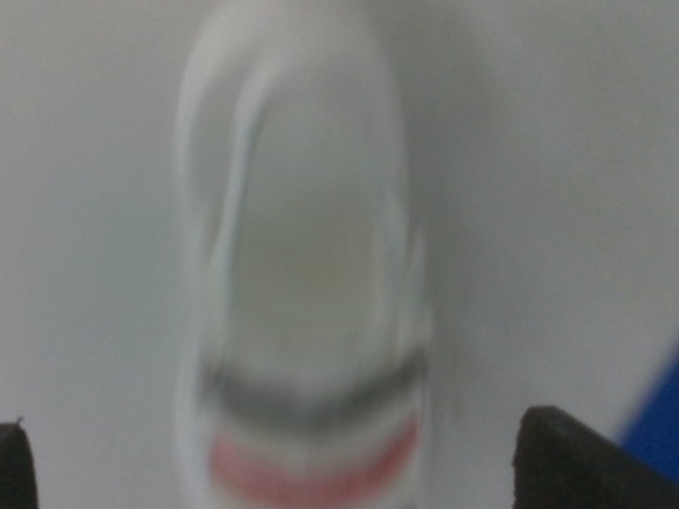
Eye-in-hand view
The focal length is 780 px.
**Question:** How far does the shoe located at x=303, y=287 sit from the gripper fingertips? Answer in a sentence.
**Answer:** The Euclidean distance from the gripper fingertips to the shoe located at x=303, y=287 is 6.2 centimetres.

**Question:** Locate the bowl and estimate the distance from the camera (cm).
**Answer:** No bowl in view, so I can't say.

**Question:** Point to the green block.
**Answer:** The camera can't see the green block from here.

